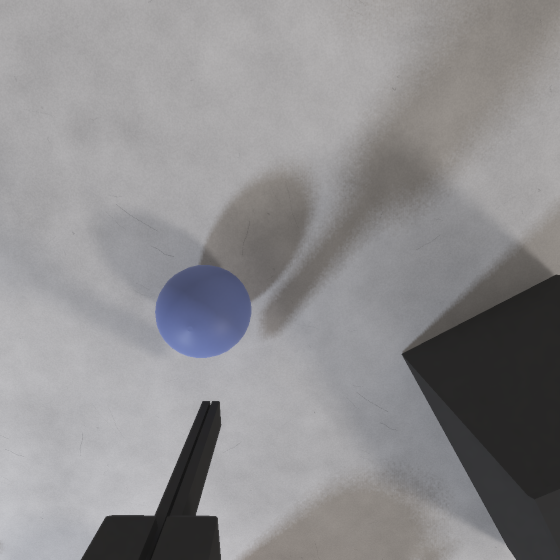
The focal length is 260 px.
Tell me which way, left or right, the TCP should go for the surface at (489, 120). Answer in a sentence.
To bring the tool in line with the surface at (489, 120), nudge it right.
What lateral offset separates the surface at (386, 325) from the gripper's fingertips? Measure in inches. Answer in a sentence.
Relative to the jaws, the side-to-side position of the surface at (386, 325) is 3.4 inches right.
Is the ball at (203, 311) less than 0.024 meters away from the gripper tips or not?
no
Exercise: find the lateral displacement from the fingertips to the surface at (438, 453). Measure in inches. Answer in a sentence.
With respect to the gripper tips, the lateral displacement of the surface at (438, 453) is 4.9 inches right.
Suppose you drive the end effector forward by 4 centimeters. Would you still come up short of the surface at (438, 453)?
no
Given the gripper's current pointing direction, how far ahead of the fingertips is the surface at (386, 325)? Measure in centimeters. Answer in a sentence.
The surface at (386, 325) lies ahead of the gripper tips, along the gripper axis, by 2.6 centimeters.
